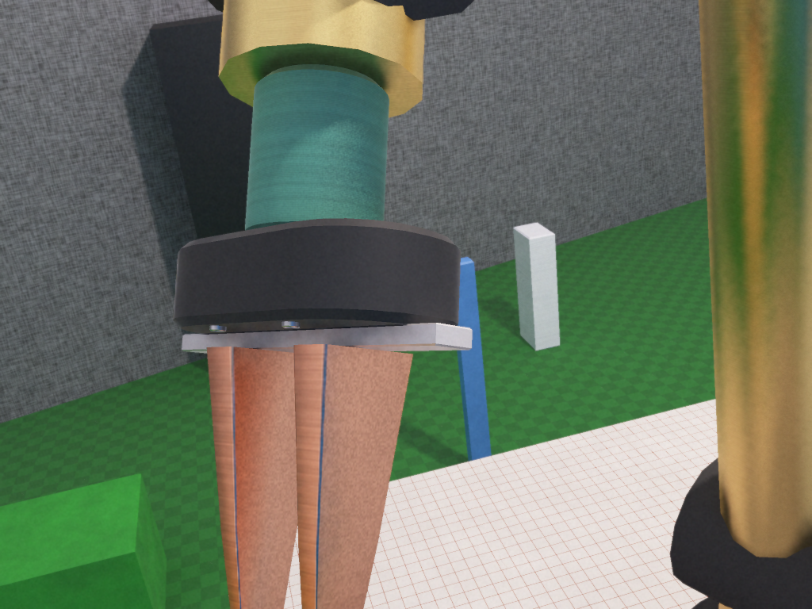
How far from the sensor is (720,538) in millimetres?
458

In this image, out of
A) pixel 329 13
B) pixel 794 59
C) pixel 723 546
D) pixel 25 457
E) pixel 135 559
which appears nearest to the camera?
pixel 329 13

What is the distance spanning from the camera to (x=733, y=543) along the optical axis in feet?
1.49

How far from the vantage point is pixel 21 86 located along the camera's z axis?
228.5 cm

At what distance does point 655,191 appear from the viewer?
3.60m

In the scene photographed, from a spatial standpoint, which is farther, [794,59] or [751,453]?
[751,453]

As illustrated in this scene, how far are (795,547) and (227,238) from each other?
356 millimetres

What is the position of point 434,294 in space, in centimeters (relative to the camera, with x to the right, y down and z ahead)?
(0.8, -0.3, 22.1)

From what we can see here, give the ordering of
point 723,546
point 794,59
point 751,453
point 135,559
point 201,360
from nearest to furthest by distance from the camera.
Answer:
1. point 794,59
2. point 751,453
3. point 723,546
4. point 135,559
5. point 201,360

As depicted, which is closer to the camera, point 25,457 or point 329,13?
point 329,13

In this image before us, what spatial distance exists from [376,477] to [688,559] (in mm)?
310

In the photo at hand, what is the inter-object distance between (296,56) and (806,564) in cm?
37.3

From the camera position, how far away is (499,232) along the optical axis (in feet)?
10.67

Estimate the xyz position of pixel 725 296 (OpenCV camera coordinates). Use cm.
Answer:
(15.1, -0.4, 38.0)

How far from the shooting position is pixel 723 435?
0.43 metres

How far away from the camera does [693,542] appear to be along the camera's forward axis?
1.541ft

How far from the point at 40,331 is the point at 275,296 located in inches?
100.03

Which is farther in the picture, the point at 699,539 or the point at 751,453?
the point at 699,539

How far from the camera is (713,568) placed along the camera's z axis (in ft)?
1.51

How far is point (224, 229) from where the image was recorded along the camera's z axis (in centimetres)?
239.8

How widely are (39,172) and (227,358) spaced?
2.39 meters

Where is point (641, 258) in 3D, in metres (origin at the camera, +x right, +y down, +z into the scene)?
(0.928, -0.183, 3.176)
